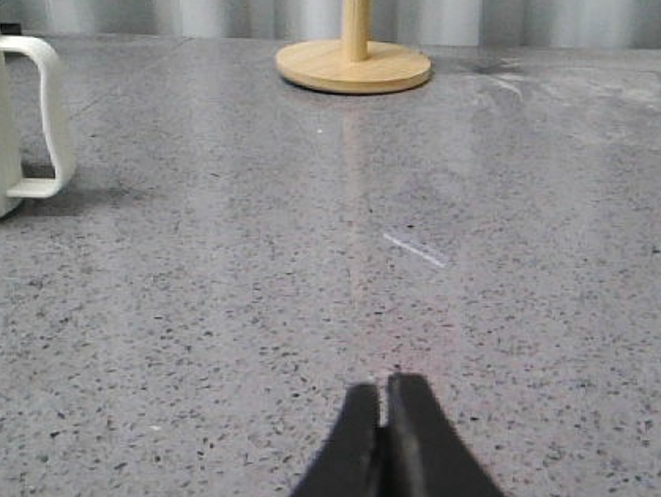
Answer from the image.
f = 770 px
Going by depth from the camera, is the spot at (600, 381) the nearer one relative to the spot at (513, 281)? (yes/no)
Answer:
yes
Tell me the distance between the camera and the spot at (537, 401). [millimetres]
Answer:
254 millimetres
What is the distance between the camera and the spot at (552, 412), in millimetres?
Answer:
249 millimetres
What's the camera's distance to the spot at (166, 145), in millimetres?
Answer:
480 millimetres
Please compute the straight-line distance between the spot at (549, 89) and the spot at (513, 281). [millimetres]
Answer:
316 millimetres
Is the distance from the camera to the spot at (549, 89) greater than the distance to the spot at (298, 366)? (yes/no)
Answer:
yes
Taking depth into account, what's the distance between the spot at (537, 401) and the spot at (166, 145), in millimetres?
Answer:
303 millimetres
